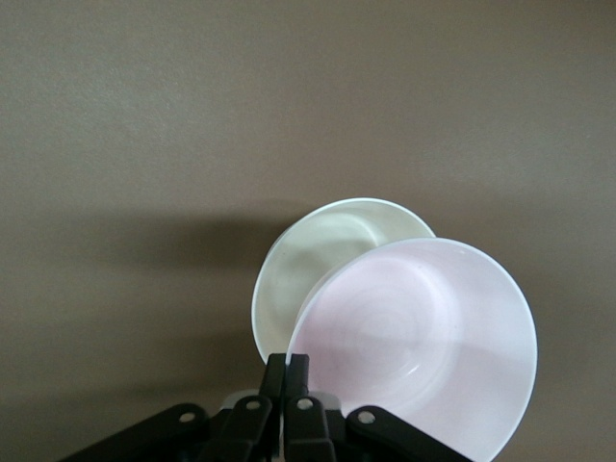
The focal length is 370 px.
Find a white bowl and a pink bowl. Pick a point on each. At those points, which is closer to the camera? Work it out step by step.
White bowl: pixel (318, 261), depth ~ 23.7 cm
Pink bowl: pixel (423, 337), depth ~ 19.7 cm
Compare the depths: 19.7 < 23.7
Answer: pink bowl
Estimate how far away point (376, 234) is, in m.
0.246
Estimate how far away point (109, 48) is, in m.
0.186
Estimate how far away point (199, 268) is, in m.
0.220
